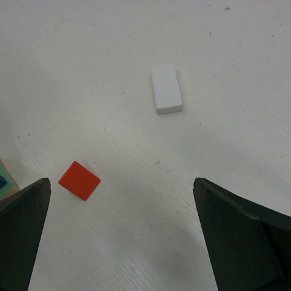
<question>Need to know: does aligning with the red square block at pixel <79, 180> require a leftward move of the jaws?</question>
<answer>Yes</answer>
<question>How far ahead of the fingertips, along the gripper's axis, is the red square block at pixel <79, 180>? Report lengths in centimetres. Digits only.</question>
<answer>5.8</answer>
